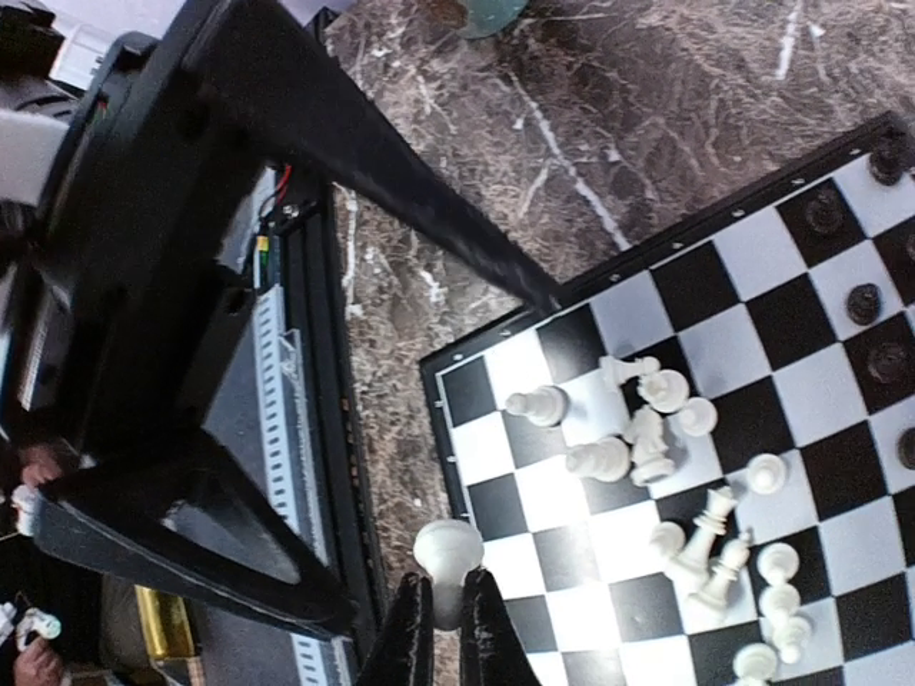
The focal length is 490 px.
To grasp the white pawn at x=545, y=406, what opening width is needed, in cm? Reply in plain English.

The real-world width of the white pawn at x=545, y=406 is close to 1.7cm.

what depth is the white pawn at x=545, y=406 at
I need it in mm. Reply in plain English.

The white pawn at x=545, y=406 has a depth from the camera of 216mm.

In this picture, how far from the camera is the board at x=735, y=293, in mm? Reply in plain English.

The board at x=735, y=293 is at a depth of 178mm.

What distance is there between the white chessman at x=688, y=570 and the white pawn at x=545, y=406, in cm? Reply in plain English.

distance from the white chessman at x=688, y=570 to the white pawn at x=545, y=406 is roughly 9.5cm

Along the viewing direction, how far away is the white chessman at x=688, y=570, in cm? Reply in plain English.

The z-distance from the camera to the white chessman at x=688, y=570 is 15.7cm.

